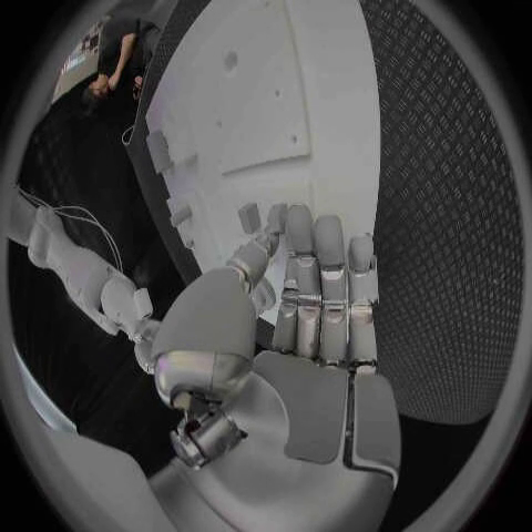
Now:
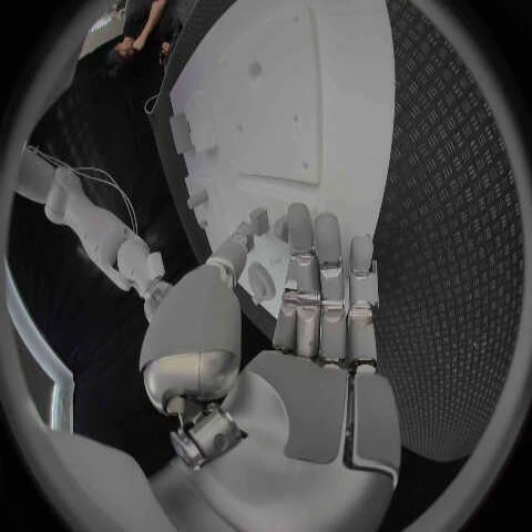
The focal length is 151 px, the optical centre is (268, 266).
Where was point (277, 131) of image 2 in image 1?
[259, 112]
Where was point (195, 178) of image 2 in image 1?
[176, 197]
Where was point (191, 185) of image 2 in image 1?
[172, 205]
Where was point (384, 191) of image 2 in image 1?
[379, 144]
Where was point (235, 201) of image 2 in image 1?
[220, 206]
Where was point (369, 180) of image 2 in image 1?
[362, 137]
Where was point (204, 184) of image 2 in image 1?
[186, 199]
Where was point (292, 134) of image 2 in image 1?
[275, 111]
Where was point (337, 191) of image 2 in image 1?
[330, 158]
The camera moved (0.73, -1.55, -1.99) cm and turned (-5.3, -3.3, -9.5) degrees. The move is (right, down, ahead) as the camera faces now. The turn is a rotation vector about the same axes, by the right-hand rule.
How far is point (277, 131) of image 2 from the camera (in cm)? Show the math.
Same point in image 1: (259, 112)
Lens distortion: too large to triangulate
Depth by eye ≈ 10.5 cm
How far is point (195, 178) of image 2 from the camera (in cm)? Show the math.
Same point in image 1: (176, 197)
Lens distortion: too large to triangulate
Depth by eye ≈ 25.7 cm
